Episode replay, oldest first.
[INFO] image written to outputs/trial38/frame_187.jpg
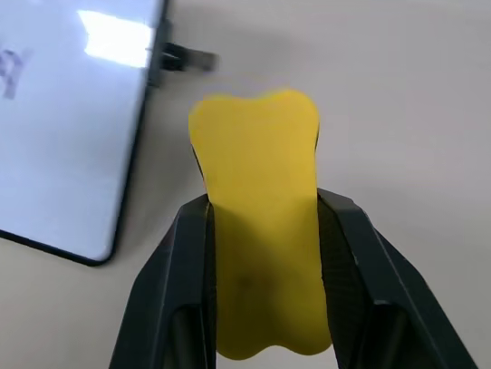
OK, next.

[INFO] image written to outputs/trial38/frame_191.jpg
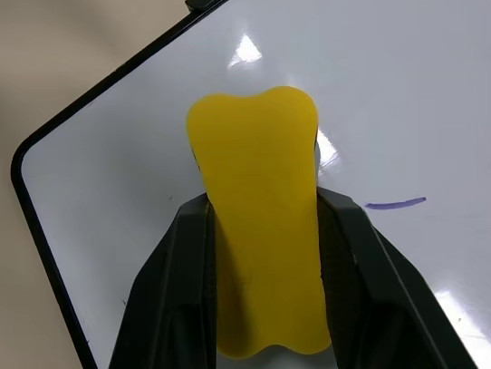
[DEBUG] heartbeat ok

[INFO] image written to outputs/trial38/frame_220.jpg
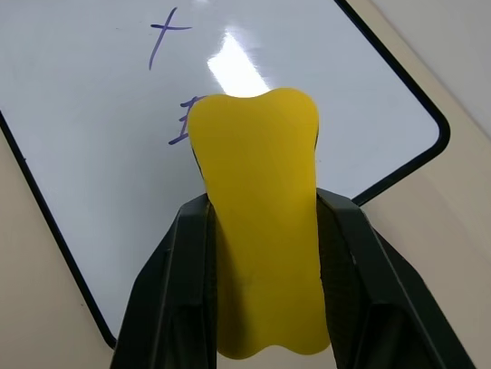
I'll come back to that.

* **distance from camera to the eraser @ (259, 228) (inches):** 3.5
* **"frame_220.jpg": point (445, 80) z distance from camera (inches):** 7.5
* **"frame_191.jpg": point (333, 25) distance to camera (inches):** 4.5
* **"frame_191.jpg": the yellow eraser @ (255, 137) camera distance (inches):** 3.6
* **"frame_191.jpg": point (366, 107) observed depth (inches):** 4.3
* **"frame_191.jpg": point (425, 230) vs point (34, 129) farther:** point (34, 129)
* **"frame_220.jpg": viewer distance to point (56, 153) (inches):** 7.7
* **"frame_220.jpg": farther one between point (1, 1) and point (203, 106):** point (1, 1)
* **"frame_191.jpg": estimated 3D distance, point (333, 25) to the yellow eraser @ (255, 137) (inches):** 2.1
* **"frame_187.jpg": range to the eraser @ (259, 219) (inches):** 3.6
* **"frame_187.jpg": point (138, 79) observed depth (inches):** 7.3
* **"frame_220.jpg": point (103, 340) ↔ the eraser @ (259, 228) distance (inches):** 5.6
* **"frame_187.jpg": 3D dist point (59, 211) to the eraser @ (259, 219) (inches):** 6.2
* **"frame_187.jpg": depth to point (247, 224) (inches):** 3.6
